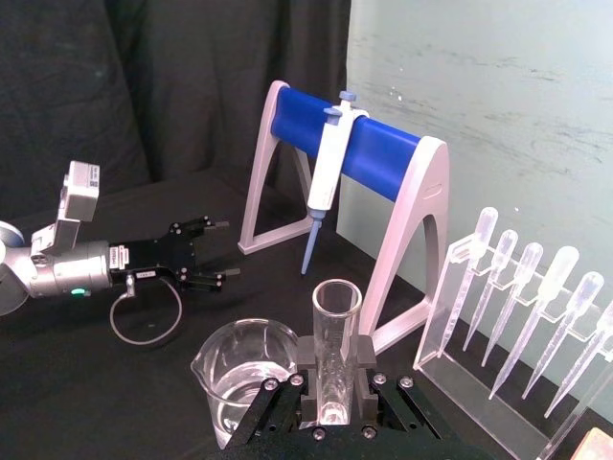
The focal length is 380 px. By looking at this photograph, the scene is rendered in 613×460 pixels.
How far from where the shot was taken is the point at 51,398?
420mm

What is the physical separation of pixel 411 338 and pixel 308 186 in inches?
11.94

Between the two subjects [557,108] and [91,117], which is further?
[91,117]

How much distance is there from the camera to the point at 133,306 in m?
0.534

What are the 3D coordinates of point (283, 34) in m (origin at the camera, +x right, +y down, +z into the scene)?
(-0.049, -0.427, 0.814)

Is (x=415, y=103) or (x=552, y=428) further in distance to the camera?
(x=415, y=103)

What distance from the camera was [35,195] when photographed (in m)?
0.733

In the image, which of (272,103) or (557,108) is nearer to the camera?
(272,103)

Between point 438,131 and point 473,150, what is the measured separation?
0.287 ft

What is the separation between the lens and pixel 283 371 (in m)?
0.401

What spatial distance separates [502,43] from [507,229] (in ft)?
1.116

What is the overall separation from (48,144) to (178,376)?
0.531 metres

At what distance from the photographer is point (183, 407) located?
0.415 m

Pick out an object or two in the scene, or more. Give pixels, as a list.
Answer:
- tube [336,322]

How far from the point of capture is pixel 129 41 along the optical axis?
0.703 meters

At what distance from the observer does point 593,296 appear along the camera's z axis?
0.288 meters

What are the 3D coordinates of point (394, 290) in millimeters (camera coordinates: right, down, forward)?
(137, 93, 587)

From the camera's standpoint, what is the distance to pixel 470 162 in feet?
2.475
